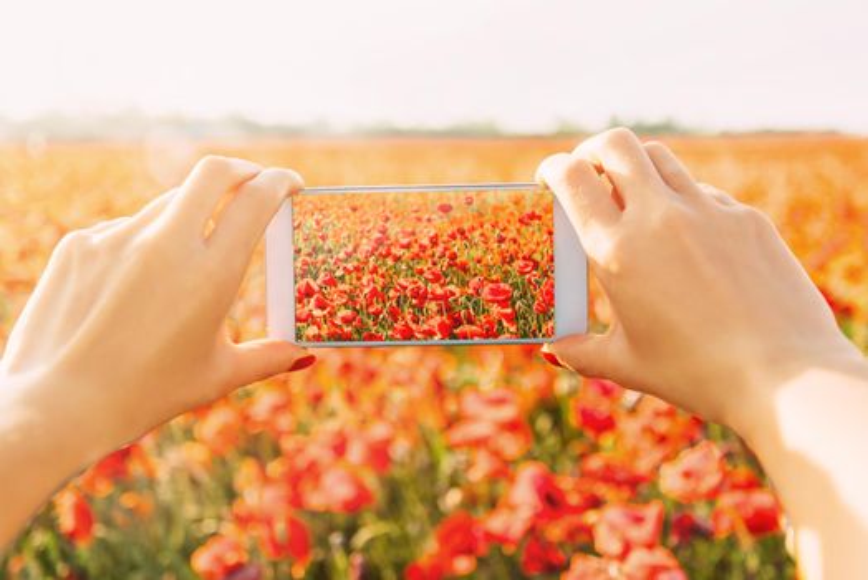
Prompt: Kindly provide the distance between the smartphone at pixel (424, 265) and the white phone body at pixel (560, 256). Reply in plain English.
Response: It's about 6.0 cm.

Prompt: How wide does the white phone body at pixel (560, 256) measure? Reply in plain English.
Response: roughly 6.8 cm

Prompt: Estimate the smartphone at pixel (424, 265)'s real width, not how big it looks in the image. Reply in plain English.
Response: Maybe 6.8 cm.

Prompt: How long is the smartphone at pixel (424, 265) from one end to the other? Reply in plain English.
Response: Roughly 13.8 cm at its longest.

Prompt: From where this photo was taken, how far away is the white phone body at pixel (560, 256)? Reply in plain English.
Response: I'd estimate 78.8 cm.

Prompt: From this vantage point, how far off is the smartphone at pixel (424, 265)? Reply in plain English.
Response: The camera is 79.1 cm from the smartphone at pixel (424, 265).

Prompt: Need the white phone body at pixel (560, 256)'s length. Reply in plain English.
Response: Approximately 14.1 cm.

